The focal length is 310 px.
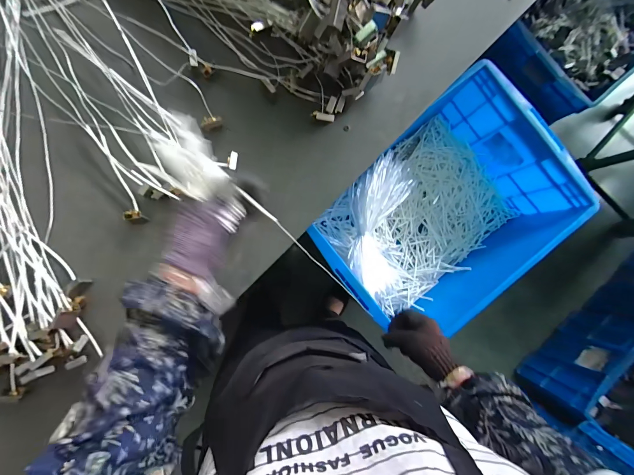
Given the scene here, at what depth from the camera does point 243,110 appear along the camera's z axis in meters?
0.535

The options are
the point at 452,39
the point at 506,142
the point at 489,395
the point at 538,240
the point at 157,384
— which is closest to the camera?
the point at 157,384

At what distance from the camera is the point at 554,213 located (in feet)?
2.344

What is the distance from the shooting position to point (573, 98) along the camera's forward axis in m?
1.033

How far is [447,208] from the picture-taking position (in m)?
0.813

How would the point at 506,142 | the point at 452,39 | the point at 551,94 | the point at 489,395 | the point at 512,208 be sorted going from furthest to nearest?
the point at 551,94 → the point at 512,208 → the point at 506,142 → the point at 452,39 → the point at 489,395

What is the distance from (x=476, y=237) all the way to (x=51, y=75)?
3.102 feet

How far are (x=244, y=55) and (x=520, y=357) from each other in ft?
4.408

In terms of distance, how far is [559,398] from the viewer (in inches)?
36.87

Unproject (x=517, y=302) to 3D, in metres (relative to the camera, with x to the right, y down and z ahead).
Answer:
(0.785, 0.253, 1.211)

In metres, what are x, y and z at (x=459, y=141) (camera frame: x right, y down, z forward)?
(0.383, -0.258, 0.833)

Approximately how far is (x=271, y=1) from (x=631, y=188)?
5.056 feet

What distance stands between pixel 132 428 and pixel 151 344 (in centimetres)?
7.5

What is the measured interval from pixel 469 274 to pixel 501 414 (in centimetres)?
40.6

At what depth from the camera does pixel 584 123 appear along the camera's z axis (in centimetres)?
140.8

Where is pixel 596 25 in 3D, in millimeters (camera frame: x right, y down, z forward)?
(925, -704, 1026)

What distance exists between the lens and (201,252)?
356mm

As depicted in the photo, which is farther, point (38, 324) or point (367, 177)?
point (367, 177)

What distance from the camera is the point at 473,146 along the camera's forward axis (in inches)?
31.67

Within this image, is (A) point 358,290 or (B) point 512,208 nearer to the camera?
(A) point 358,290

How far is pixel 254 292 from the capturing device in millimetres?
1014

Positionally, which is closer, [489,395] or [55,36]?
[489,395]

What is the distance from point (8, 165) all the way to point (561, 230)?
100.4 centimetres
